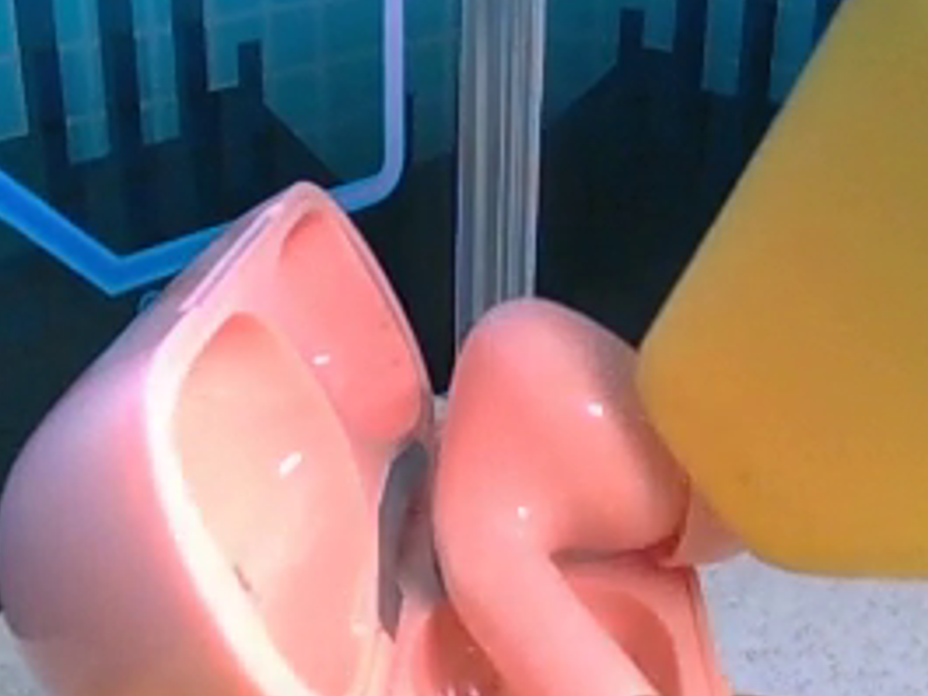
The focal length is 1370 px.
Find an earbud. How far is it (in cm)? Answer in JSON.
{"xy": [555, 473], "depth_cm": 7.9}
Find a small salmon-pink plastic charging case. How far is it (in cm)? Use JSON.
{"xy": [204, 519], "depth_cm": 6.6}
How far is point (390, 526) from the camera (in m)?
0.081
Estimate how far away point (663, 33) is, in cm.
79.6
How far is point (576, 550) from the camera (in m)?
0.080
